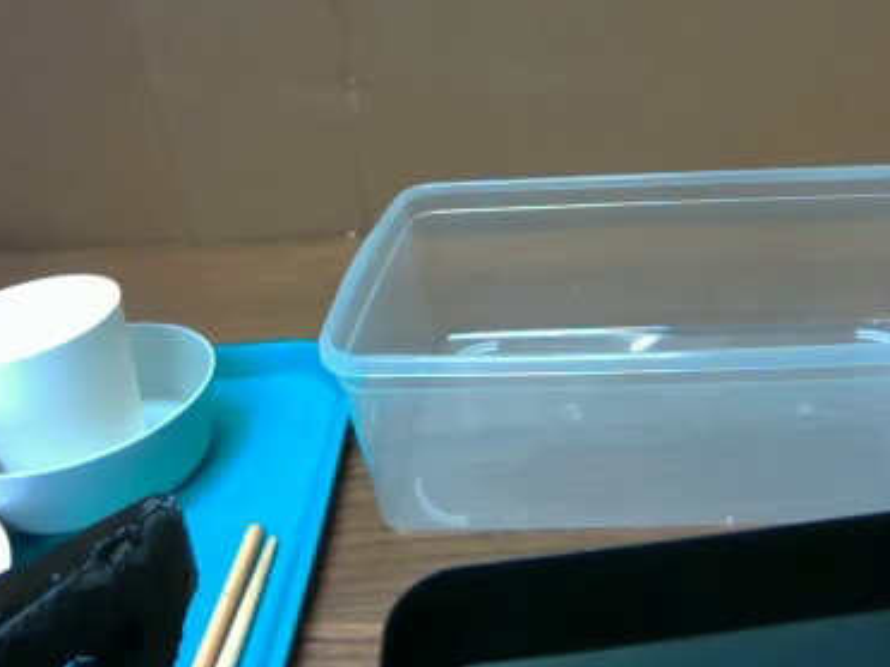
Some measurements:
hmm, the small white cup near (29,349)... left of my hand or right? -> left
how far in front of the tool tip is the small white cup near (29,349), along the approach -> 225 mm
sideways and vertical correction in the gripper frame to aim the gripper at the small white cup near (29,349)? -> left 240 mm and down 112 mm
